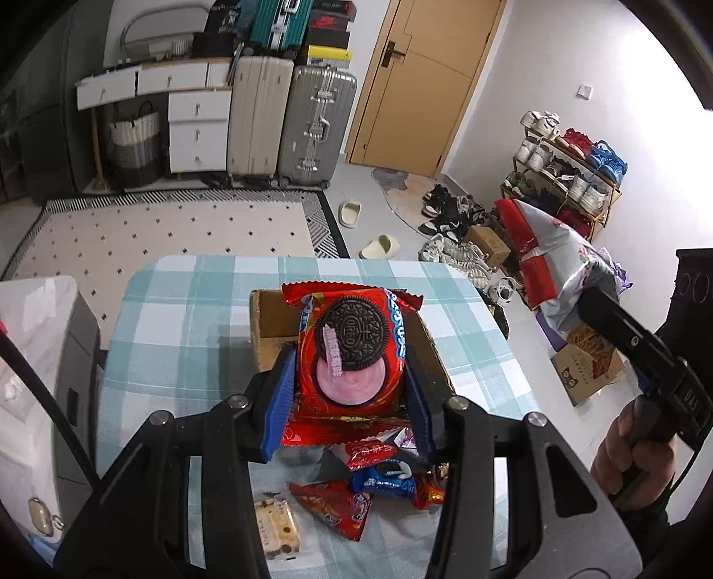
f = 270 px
So how far away from us is the surface at [222, 247] in this picture, in metres? Round it.
Answer:
1.35 m
What's the z-distance of the surface at [200, 84] from the camera, in metres? Round it.
Answer:
1.15 m
Identify whichever of the surface at [396, 333] and the surface at [465, 408] lies farther from the camera.
Answer:
the surface at [396, 333]
If I'm looking through this camera, how far away is the surface at [161, 185], in metres? Round it.
Answer:
1.55 m
Which one is more in the foreground, the surface at [276, 405] or the surface at [174, 249]?
Answer:
the surface at [276, 405]
